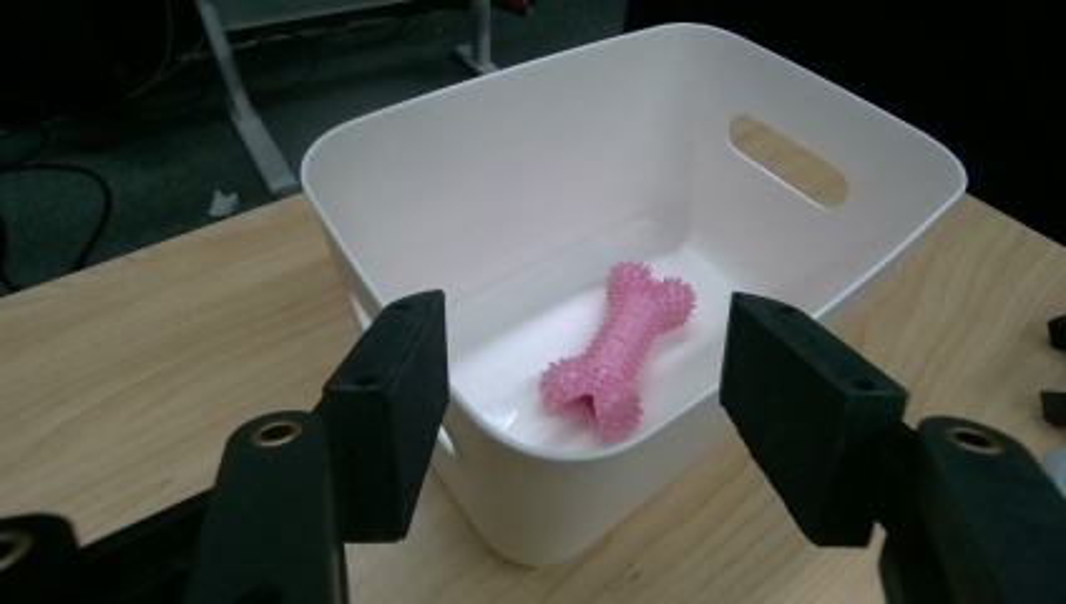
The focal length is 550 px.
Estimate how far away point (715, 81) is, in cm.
33.1
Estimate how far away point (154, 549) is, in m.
0.06
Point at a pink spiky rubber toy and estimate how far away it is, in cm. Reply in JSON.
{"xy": [589, 381], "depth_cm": 29.4}
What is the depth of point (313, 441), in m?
0.06
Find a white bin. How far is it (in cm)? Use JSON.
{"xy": [561, 169], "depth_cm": 33.6}
